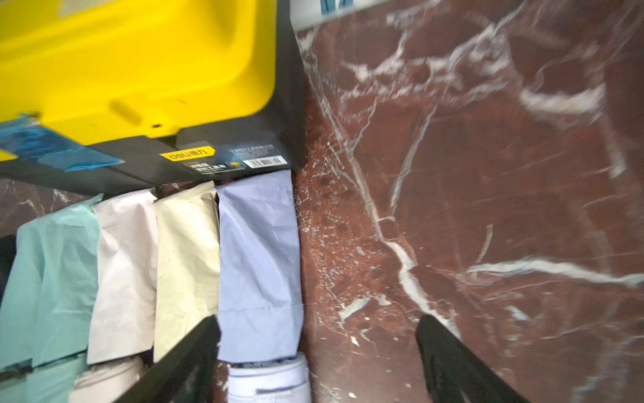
Input: Need depth of pixel (377, 148) from the camera.
[a] 25.1cm
[b] 80.0cm
[c] 44.8cm
Output: a
Input: From where this photo was taken, how far away is pixel (577, 119)?
[a] 21.3cm
[b] 7.9cm
[c] 13.0cm
[d] 4.9cm
Output: a
Input: If I'm looking through this camera, how far away is pixel (323, 87)?
[a] 15.3cm
[b] 28.7cm
Output: b
